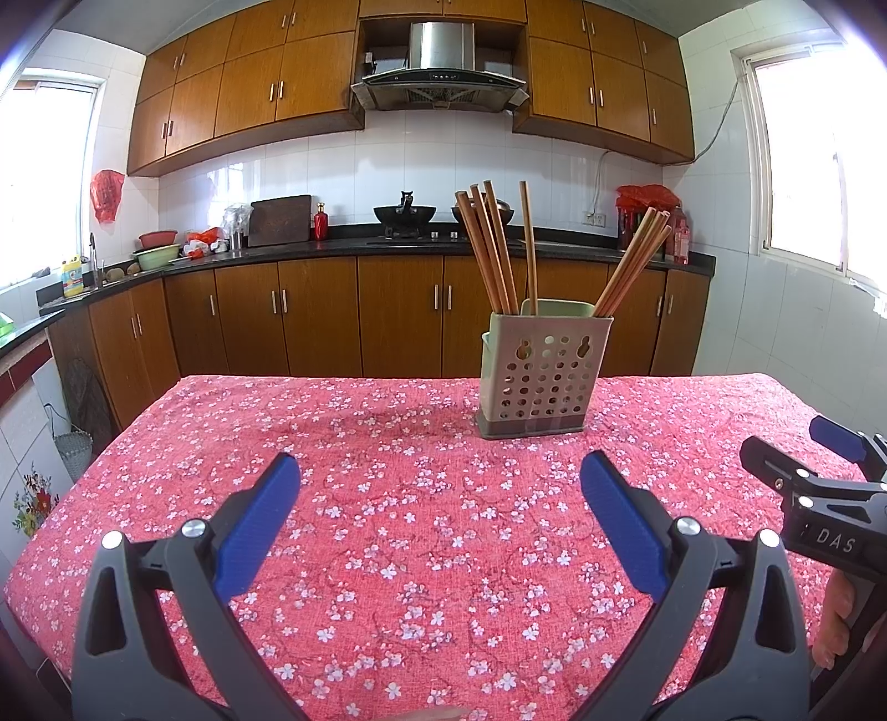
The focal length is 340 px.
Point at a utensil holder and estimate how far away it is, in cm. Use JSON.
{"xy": [540, 366], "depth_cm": 34.5}
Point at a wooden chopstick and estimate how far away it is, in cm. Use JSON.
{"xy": [500, 236], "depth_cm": 26.9}
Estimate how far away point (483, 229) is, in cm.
25.8
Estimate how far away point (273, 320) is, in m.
1.49
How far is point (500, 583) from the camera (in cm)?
20.2
